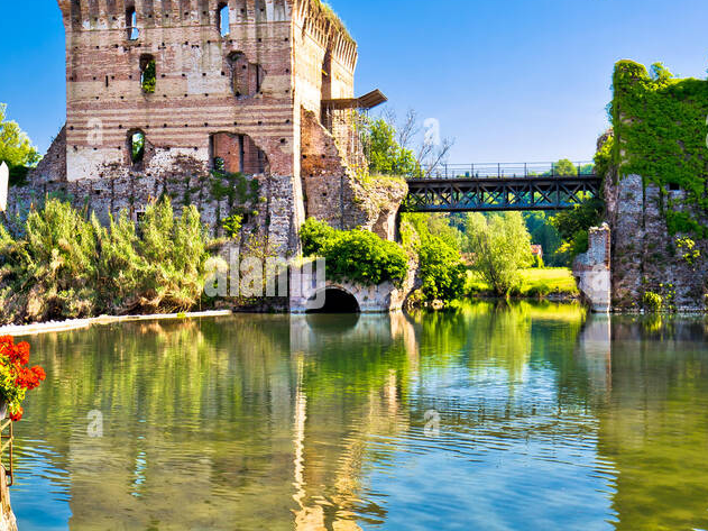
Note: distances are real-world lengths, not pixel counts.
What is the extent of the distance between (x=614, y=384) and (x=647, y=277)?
25850mm

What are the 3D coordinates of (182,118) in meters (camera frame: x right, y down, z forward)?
(-7.24, -6.16, 40.55)

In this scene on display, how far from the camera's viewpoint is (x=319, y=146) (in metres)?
42.7

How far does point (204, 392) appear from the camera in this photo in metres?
15.2

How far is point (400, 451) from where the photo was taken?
10.7m

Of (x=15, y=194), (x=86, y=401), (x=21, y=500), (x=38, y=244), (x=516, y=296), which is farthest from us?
(x=516, y=296)

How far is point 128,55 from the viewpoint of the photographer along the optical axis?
40.6 meters

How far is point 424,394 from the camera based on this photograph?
15.2 m

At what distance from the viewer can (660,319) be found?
36225 millimetres

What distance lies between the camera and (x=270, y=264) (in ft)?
129

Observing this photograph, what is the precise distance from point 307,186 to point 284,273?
15.8ft

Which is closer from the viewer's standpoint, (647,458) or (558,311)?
(647,458)

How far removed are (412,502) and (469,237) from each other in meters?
50.6

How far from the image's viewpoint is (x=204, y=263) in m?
36.9

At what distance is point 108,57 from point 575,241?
886 inches

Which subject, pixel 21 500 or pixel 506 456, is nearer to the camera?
pixel 21 500

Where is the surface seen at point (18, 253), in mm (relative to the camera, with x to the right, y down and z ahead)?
(-11900, -459, 33430)

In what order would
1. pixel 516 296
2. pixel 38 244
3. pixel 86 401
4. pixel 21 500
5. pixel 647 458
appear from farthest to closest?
pixel 516 296 > pixel 38 244 > pixel 86 401 > pixel 647 458 > pixel 21 500

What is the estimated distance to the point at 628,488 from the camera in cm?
919

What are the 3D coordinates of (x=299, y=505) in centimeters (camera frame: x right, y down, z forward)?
(-49, 213, 843)

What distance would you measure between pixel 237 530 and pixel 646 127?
3699 centimetres

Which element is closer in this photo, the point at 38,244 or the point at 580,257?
the point at 38,244

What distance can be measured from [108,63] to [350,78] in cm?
1478
